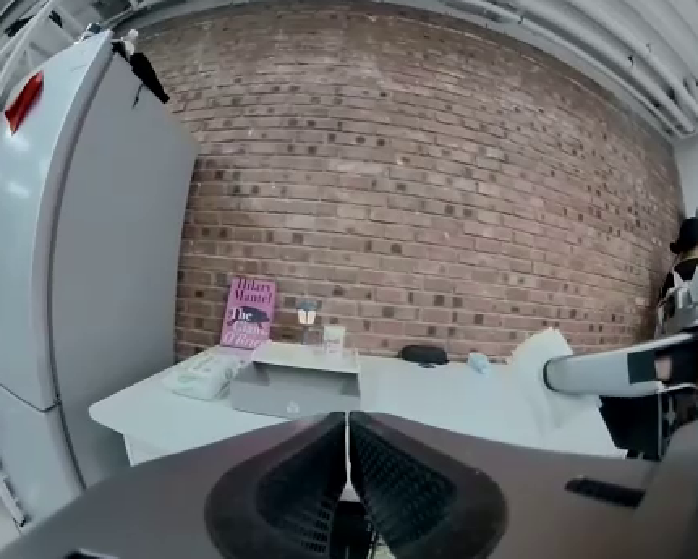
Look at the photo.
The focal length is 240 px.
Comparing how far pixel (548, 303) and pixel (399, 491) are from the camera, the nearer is pixel (399, 491).
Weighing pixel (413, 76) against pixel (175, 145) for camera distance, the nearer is pixel (175, 145).
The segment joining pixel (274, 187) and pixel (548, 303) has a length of 1.25 metres.
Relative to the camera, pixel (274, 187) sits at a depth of 0.88 metres.
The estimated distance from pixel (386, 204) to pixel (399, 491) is 0.91 metres.
